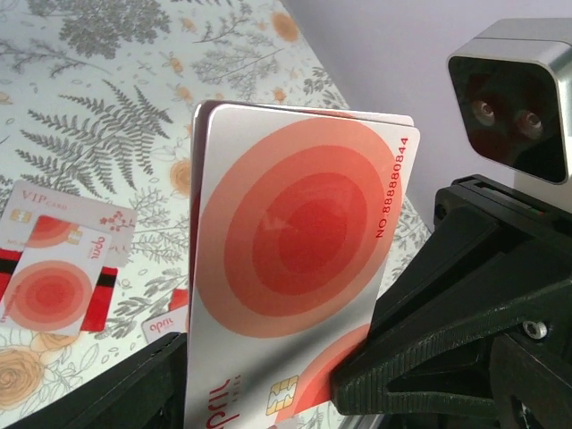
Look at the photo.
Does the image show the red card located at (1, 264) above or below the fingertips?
Above
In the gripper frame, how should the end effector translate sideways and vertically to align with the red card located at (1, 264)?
25.4 cm to the left, 8.2 cm down
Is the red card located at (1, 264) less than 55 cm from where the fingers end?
Yes
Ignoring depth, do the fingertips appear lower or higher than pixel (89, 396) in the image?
Higher
